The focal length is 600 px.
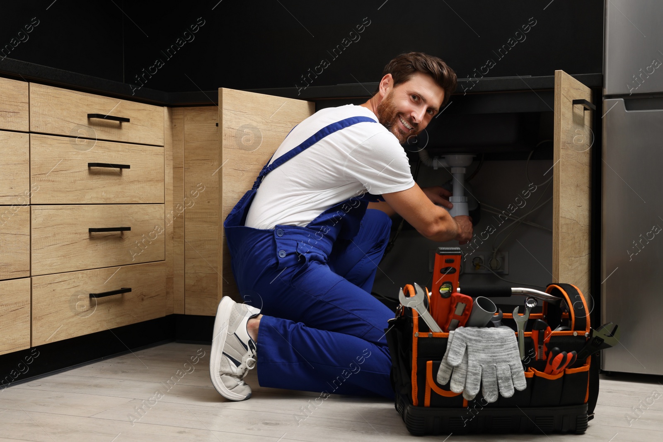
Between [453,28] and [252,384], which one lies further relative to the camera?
[453,28]

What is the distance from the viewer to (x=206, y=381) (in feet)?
4.95

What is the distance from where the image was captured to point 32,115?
1.47 metres

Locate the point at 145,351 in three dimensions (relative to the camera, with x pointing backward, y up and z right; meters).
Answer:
(-1.85, -0.41, -0.58)

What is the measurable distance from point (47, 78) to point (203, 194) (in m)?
0.57

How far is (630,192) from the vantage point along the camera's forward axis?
1525 mm

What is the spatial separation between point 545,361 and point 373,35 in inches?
58.8

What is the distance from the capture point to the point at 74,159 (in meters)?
1.60

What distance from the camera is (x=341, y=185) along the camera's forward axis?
1.49 meters

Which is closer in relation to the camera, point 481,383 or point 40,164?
point 481,383

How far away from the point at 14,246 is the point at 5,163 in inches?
7.8

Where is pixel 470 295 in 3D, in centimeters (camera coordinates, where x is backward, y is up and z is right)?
(-119, -15, 28)

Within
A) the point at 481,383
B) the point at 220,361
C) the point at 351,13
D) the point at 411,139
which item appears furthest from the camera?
the point at 351,13

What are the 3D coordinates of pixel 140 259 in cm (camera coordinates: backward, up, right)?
(-182, -12, -58)

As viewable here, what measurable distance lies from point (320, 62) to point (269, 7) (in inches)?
12.5

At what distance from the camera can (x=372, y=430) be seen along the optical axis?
115cm

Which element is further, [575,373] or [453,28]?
[453,28]

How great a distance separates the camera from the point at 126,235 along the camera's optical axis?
5.82 feet

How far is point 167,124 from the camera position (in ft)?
6.22

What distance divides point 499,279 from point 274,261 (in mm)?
1056

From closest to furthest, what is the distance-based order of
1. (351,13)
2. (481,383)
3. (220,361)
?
1. (481,383)
2. (220,361)
3. (351,13)

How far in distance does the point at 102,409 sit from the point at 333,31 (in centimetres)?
159

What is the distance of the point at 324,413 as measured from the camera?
1.26 m
